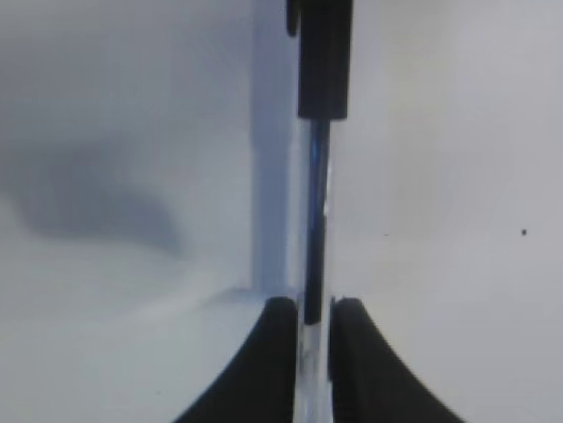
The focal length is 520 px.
Please tell me the depth of point [385, 36] as seen from the camera.
A: 19.0 cm
B: 12.9 cm
C: 27.8 cm
D: 40.8 cm
Answer: B: 12.9 cm
Let me know the depth of point [477, 336].
A: 7.6 cm
B: 3.8 cm
C: 30.6 cm
D: 15.3 cm
Answer: D: 15.3 cm
I wonder if point [387, 108] is further away from the camera than point [134, 377].
A: Yes
B: No
Answer: B: No
What's the depth to point [208, 269]?
A: 6.9 cm
B: 1.5 cm
C: 14.8 cm
D: 3.3 cm
Answer: C: 14.8 cm
Depth of point [526, 250] from the viewer?
A: 14.5 cm
B: 22.5 cm
C: 34.8 cm
Answer: A: 14.5 cm
What is the distance between the camera and point [145, 136]?
A: 30.1 cm
B: 13.8 cm
Answer: B: 13.8 cm
